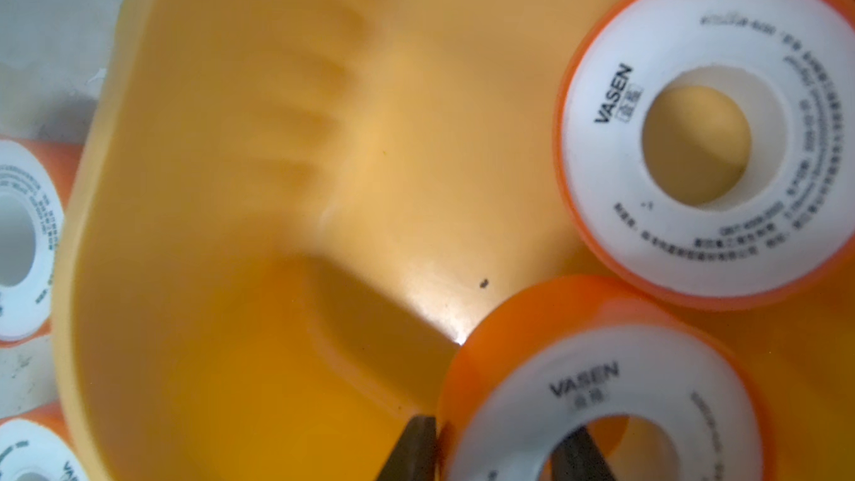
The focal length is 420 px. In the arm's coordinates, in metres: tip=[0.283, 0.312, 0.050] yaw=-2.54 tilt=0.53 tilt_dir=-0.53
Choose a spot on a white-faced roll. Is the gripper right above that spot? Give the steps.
White-faced roll: pixel (3, 187)
Spot straight below the gripper: (479, 440)
Offset right in the image ~ -0.175 m
Offset up in the image ~ 0.053 m
Image right, in the arm's axes = (cos(yaw), sin(yaw)) = (cos(-2.54), sin(-2.54)) = (-0.824, -0.566)
Image up, in the arm's axes = (-sin(yaw), cos(yaw)) = (0.566, -0.824)
Move = offset right * image right + offset up * image up = -0.175 * (-0.824, -0.566) + 0.053 * (0.566, -0.824) = (0.174, 0.055) m
Target = tip + move = (0.283, 0.312) + (0.174, 0.055) = (0.457, 0.367) m
Distance to move = sqrt(0.174**2 + 0.055**2) = 0.182 m
Lined up (within 0.02 m)? 0.182 >= 0.02, so no
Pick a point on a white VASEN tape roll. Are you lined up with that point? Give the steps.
White VASEN tape roll: pixel (747, 16)
Spot straight below the gripper: (479, 440)
Offset right in the image ~ 0.055 m
Offset up in the image ~ 0.087 m
Image right, in the arm's axes = (cos(yaw), sin(yaw)) = (cos(-2.54), sin(-2.54)) = (-0.824, -0.566)
Image up, in the arm's axes = (-sin(yaw), cos(yaw)) = (0.566, -0.824)
Move = offset right * image right + offset up * image up = 0.055 * (-0.824, -0.566) + 0.087 * (0.566, -0.824) = (0.004, -0.103) m
Target = tip + move = (0.283, 0.312) + (0.004, -0.103) = (0.287, 0.209) m
Distance to move = sqrt(0.004**2 + (-0.103)**2) = 0.103 m
Lined up (within 0.02 m)? 0.103 >= 0.02, so no
